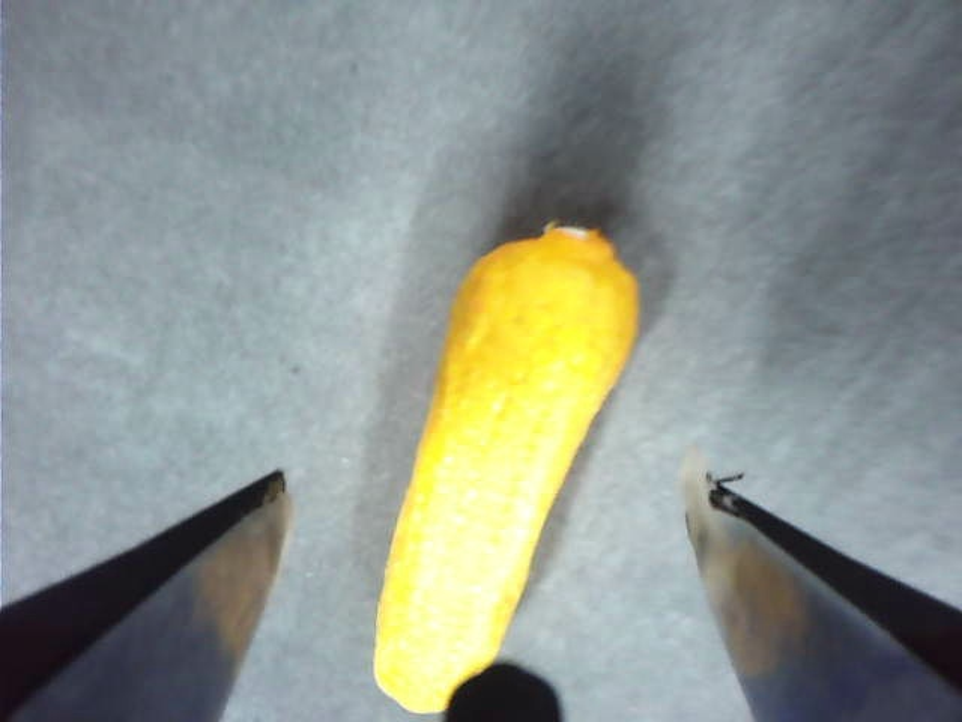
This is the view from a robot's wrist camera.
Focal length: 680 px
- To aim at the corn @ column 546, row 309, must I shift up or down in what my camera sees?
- Up.
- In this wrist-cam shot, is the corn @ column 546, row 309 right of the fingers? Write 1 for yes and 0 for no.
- 1
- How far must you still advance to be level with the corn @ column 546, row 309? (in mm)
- 23 mm.
